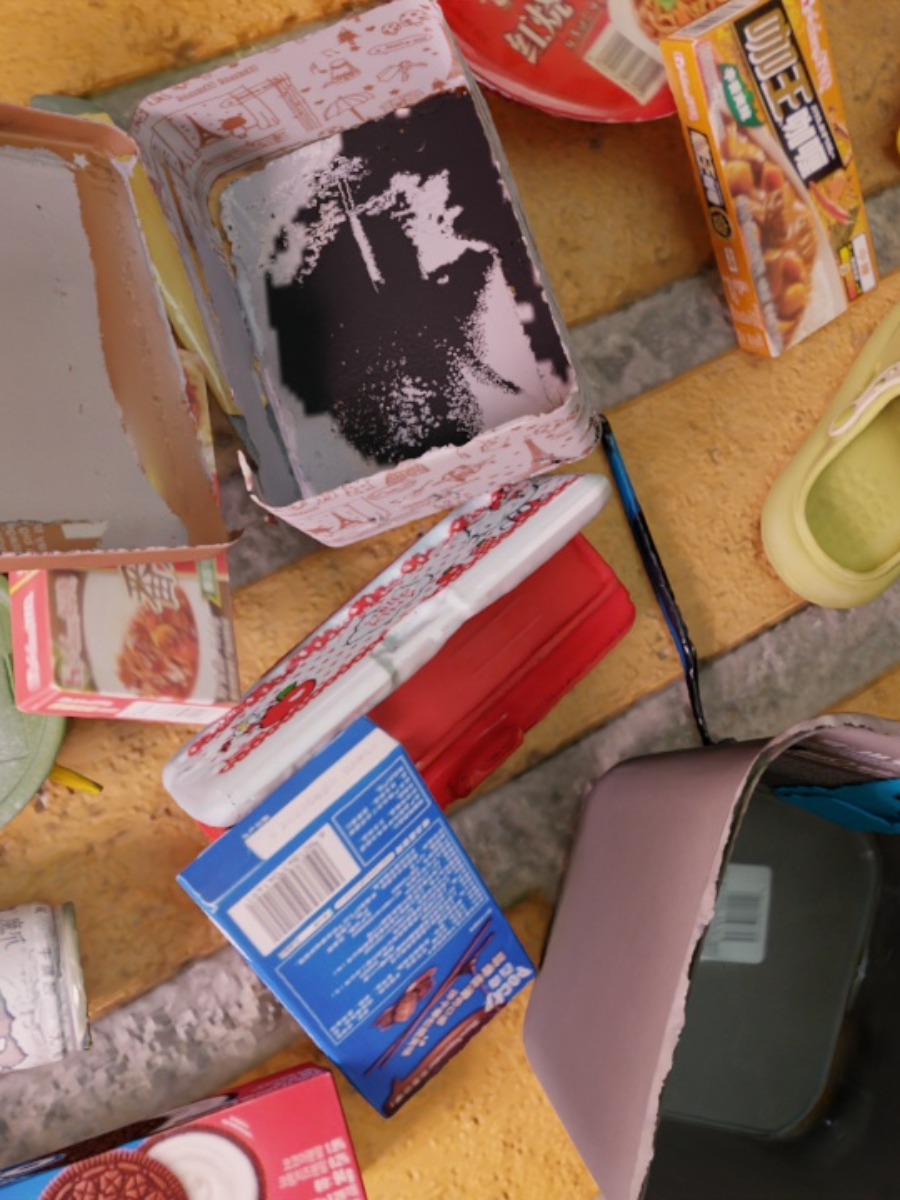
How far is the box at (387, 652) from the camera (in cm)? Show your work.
Edges: (208, 837), (610, 483)
Physical size ≈ 21.0 cm
Size in the image = √((610 - 208)² + (837 - 483)²) = 536 px
Focal length ≈ 1530 px
Distance = focal length · physical size / size in the image = 1530 · 21.0 / 536 = 59.9 cm
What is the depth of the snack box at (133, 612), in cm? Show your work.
Edges: (185, 353), (218, 718)
Physical size ≈ 13.6 cm
Size in the image = √((218 - 185)² + (718 - 353)²) = 366 px
Distance = focal length · physical size / size in the image = 1530 · 13.6 / 366 = 56.9 cm
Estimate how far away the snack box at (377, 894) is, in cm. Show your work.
Edges: (273, 792), (478, 1031)
Physical size ≈ 11.8 cm
Size in the image = √((478 - 273)² + (1031 - 792)²) = 315 px
Distance = focal length · physical size / size in the image = 1530 · 11.8 / 315 = 57.3 cm
